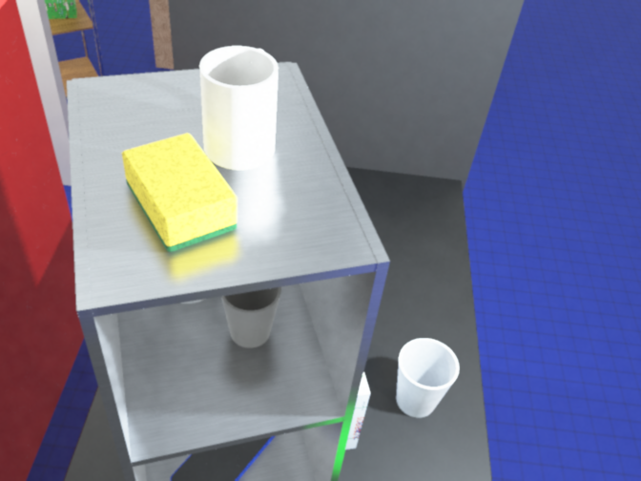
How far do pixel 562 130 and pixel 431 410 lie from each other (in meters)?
2.059

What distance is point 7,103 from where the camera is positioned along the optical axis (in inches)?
49.91

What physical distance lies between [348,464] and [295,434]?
0.089 meters

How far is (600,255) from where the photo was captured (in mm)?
2275

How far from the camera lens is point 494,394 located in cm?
185.2

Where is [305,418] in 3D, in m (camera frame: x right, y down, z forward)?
(-0.016, 0.195, 0.729)

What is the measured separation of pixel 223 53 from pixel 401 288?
2.329ft

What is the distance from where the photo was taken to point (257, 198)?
597mm

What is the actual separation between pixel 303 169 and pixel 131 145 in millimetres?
167

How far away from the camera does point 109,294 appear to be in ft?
1.666

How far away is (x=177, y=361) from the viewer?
30.16 inches

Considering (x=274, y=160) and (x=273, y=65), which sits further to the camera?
(x=274, y=160)

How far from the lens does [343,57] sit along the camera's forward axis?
4.149 feet

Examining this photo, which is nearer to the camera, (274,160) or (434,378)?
(274,160)

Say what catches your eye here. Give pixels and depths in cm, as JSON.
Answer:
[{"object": "sponge", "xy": [179, 191], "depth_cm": 54.1}, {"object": "cup", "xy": [251, 322], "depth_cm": 73.9}, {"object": "mug", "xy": [238, 108], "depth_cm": 57.3}]

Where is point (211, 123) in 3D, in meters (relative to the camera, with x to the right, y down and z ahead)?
(-0.098, -0.105, 0.595)

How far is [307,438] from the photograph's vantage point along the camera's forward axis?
0.958 m

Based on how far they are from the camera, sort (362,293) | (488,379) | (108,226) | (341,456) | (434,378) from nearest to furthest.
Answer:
(108,226), (362,293), (341,456), (434,378), (488,379)
